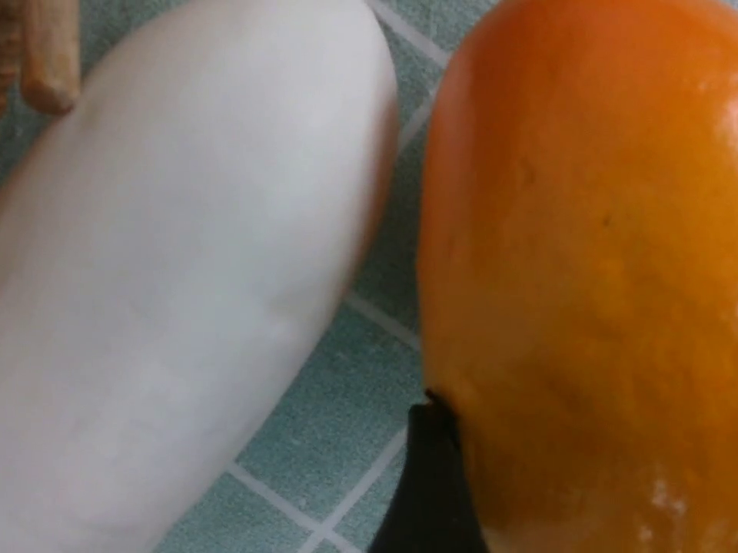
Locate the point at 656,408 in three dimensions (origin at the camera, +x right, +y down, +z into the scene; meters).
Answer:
(0.035, 0.016, 0.086)

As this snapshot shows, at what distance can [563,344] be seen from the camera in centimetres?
9.1

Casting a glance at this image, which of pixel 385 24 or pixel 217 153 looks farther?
pixel 385 24

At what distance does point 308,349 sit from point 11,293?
0.05 m

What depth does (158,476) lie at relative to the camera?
10.7 centimetres

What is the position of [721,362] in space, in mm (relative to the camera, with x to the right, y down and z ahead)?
(42, 10, 83)

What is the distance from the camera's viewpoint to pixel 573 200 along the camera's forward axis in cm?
8.9

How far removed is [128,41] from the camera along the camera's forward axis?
108mm

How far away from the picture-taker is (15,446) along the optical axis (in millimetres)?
102

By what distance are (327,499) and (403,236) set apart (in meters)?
0.06

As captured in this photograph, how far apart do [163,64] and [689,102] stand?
0.07m

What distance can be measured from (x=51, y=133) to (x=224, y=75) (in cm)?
2.8

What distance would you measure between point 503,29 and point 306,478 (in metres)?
0.10

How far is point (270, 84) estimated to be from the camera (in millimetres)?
101

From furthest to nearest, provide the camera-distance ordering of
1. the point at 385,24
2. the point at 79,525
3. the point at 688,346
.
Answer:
the point at 385,24 → the point at 79,525 → the point at 688,346

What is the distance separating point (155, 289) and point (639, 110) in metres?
0.07

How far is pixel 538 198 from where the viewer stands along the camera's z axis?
91 millimetres

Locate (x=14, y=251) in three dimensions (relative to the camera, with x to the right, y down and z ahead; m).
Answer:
(-0.052, -0.004, 0.102)

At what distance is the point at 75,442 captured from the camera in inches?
4.00

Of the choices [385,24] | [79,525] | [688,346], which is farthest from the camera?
[385,24]

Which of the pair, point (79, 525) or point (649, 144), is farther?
point (79, 525)

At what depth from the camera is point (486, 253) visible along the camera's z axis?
0.313 feet

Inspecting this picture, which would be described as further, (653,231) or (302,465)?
(302,465)
